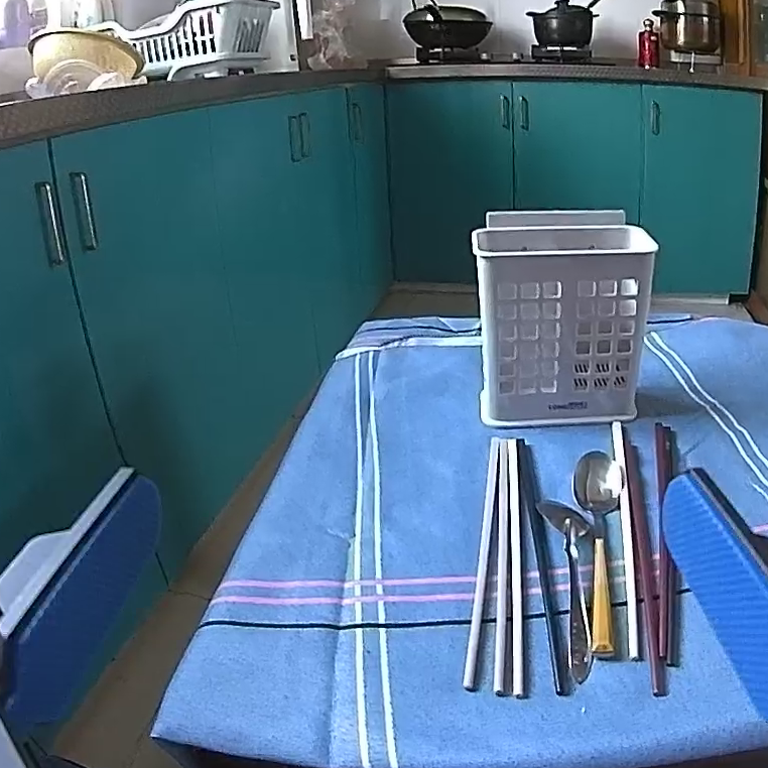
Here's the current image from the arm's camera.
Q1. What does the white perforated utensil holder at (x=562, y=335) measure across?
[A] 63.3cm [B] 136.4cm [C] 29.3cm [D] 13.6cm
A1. [D]

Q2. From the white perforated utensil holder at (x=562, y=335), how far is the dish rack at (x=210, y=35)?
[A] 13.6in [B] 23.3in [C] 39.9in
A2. [C]

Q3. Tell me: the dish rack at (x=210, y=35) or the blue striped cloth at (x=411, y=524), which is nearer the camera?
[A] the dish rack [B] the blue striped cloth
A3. [B]

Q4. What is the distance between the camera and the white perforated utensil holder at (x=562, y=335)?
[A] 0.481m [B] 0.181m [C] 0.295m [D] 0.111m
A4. [A]

